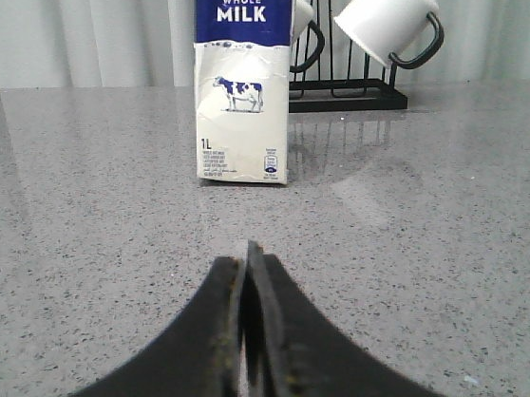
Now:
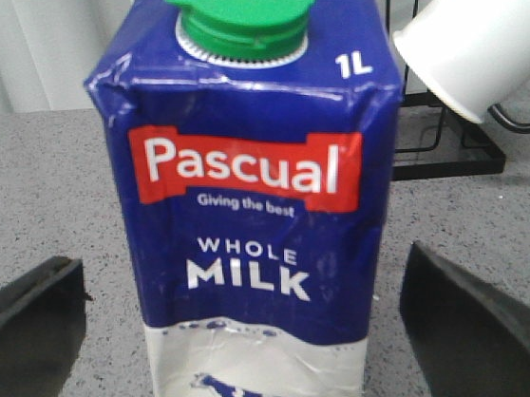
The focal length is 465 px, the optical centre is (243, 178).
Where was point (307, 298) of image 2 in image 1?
[264, 20]
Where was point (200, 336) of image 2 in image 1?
[220, 52]
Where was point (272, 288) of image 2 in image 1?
[250, 20]
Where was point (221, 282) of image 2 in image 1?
[230, 20]
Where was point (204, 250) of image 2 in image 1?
[225, 2]
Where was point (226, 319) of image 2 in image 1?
[231, 41]
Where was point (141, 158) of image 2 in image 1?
out of view
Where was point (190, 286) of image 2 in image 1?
[218, 20]
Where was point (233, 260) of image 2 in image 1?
[236, 7]
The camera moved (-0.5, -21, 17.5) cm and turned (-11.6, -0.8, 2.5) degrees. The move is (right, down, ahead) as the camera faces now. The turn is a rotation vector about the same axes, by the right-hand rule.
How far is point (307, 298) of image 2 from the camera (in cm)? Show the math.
In image 1: (264, 20)
Lens distortion: small
Corrected for the turn = (264, 20) rotated by (11.6, 0.8, -2.5) degrees = (263, -96)
Disparity in y = -96 - 298 = -394 px
Pixels from centre = -96 - 178 = -274 px
Depth = (focal length * move down - pixels from centre * move ahead) / disparity = (465 * (-21) - (-274) * 17.5) / (-394) = (-9765 - (-4795)) / (-394) = -4970 / (-394) = 12.6 cm
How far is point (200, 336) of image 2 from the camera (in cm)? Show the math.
In image 1: (220, 52)
Lens distortion: small
Corrected for the turn = (220, 52) rotated by (11.6, 0.8, -2.5) degrees = (217, -55)
Disparity in y = -55 - 336 = -391 px
Pixels from centre = -55 - 178 = -233 px
Depth = (focal length * move down - pixels from centre * move ahead) / disparity = (465 * (-21) - (-233) * 17.5) / (-391) = (-9765 - (-4077.5)) / (-391) = -5687.5 / (-391) = 14.5 cm
